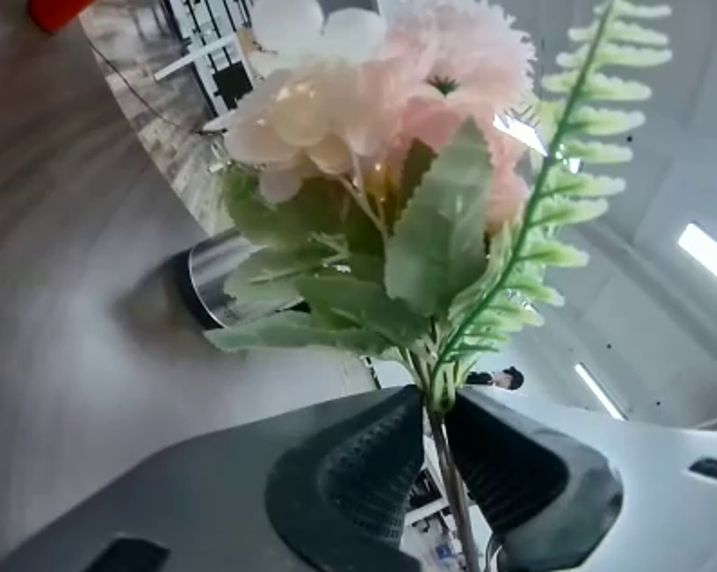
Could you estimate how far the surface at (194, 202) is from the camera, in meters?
1.76 meters.
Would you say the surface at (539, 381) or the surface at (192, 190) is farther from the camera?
The surface at (539, 381).
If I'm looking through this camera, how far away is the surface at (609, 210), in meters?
1.95 meters.
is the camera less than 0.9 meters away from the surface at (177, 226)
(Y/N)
Y.
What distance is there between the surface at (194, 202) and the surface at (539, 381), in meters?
5.06 meters.
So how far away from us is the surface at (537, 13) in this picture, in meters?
1.55 meters.
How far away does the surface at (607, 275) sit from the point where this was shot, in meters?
2.26 meters.
